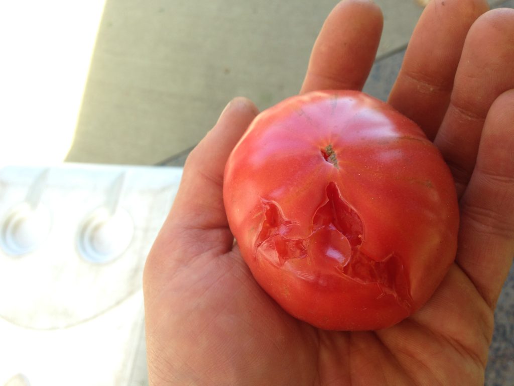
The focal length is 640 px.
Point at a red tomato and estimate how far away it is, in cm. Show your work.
Location: (343, 210)
Edges: (264, 111), (419, 307)
Size in pixels = √((419 - 264)² + (307 - 111)²) = 250 px
Actual size ≈ 7.6 cm
Depth = focal length · actual size / size in pixels = 640 · 7.6 / 250 = 19.5 cm
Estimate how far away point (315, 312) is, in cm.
20.1
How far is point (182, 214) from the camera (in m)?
0.243
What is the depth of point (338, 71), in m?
0.268
